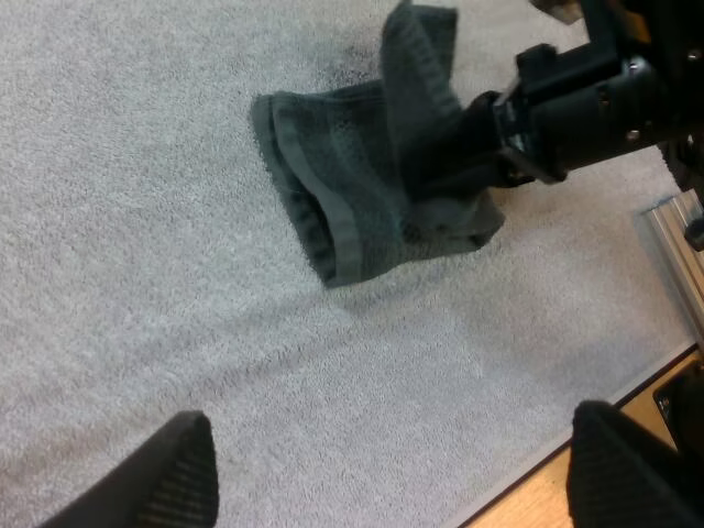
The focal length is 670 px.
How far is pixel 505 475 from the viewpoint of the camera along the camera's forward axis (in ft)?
1.488

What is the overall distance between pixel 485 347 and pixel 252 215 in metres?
0.190

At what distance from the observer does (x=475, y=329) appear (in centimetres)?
47.9

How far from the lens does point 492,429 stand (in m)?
0.460

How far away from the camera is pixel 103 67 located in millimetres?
398

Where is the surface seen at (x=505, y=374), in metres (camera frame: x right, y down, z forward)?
(0.100, 0.070, 0.481)

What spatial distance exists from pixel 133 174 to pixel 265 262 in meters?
0.091

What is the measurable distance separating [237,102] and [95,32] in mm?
91

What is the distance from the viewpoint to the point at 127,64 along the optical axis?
40.5 cm

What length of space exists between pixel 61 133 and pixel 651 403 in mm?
473

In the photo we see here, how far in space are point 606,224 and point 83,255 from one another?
0.429 metres

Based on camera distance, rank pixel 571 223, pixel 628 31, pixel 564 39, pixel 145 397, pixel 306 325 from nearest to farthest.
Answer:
pixel 628 31
pixel 145 397
pixel 306 325
pixel 571 223
pixel 564 39

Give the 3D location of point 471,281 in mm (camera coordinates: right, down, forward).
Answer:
(77, 3, 491)

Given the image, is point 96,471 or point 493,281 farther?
point 493,281

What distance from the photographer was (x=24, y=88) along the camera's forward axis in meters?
0.370

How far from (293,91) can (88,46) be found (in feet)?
0.430

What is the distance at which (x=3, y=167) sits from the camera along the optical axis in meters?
0.352

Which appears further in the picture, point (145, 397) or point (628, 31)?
point (145, 397)

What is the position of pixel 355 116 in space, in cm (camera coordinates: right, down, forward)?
(-0.7, -11.2, 47.0)

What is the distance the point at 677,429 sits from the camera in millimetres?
542

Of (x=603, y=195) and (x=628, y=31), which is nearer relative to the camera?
(x=628, y=31)

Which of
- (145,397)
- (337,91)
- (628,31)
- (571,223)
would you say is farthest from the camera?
(571,223)

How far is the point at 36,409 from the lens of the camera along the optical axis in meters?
0.326
